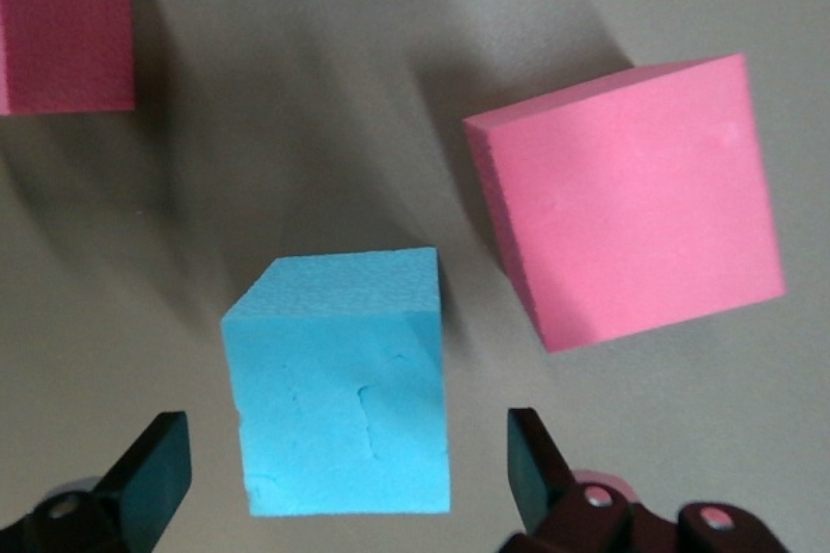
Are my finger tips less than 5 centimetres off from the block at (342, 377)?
Yes.

